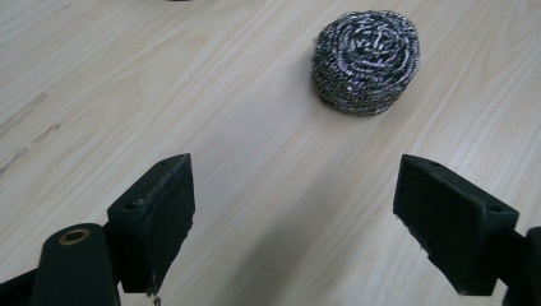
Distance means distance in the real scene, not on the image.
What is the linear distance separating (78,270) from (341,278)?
124mm

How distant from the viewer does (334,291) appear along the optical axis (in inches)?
5.53

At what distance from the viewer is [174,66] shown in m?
0.190

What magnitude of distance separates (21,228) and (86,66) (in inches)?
4.30

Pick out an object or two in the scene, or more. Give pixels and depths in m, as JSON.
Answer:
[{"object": "scourer", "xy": [366, 60], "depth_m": 0.142}]

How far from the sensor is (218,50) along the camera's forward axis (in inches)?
7.64

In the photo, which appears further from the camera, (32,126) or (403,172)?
(32,126)

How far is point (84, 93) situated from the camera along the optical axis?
183 mm

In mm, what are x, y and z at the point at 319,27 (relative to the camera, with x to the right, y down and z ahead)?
(37, -91, 200)

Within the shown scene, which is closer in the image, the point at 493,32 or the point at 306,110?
the point at 306,110

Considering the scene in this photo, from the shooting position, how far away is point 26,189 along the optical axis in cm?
16.1

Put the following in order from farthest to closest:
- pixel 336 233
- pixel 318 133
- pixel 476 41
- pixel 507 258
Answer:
pixel 476 41 → pixel 318 133 → pixel 336 233 → pixel 507 258

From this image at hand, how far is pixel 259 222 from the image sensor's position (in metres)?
0.153

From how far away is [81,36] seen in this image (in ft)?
0.655

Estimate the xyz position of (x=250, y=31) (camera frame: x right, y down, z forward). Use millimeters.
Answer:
(-13, -88, 200)

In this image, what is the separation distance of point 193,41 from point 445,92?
17.6 cm

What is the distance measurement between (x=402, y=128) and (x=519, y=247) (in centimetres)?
11.8

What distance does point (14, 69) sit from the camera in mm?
190
